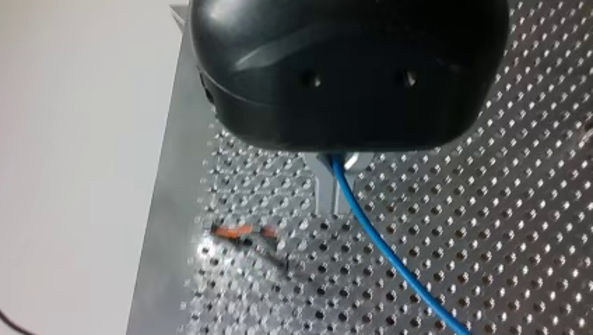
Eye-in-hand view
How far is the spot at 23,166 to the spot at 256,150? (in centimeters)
25.4
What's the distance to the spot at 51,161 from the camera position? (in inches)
17.8
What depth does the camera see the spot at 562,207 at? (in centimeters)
38.1
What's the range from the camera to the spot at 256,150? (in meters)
0.419
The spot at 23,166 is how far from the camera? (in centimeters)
45.2
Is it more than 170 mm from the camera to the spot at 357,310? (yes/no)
Yes
